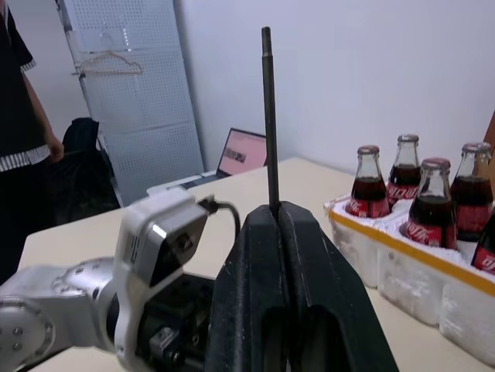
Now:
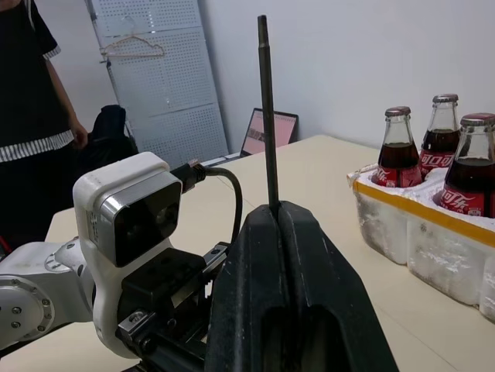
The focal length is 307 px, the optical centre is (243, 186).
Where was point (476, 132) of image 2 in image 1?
[434, 175]
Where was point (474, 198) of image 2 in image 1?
[433, 231]
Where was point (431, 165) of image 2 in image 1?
[397, 197]
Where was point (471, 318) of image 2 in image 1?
[432, 337]
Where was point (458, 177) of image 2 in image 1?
[420, 211]
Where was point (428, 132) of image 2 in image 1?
[394, 167]
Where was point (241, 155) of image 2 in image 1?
[218, 174]
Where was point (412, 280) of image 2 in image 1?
[382, 302]
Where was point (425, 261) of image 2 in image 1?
[393, 285]
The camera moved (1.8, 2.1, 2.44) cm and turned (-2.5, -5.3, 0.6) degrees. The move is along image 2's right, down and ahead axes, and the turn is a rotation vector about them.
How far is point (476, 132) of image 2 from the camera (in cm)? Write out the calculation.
Match in image 1: (434, 175)
Lens distortion: small
With the camera's turn undone = (434, 175) rotated by (2.5, 5.3, -0.6) degrees = (476, 158)
Shift in y = 158 - 132 = 26 px
Pixels from centre = 158 - 186 = -28 px
Depth = (focal length * move down - pixels from centre * move ahead) / shift = (307 * 2.1 - (-28) * 2.44) / 26 = (644.7 - (-68.32)) / 26 = 713.02 / 26 = 27.4 cm
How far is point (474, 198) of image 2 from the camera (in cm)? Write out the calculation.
Match in image 1: (433, 231)
Lens distortion: small
With the camera's turn undone = (433, 231) rotated by (2.5, 5.3, -0.6) degrees = (474, 218)
Shift in y = 218 - 198 = 20 px
Pixels from centre = 218 - 186 = 32 px
Depth = (focal length * move down - pixels from centre * move ahead) / shift = (307 * 2.1 - 32 * 2.44) / 20 = (644.7 - 78.08) / 20 = 566.62 / 20 = 28.3 cm
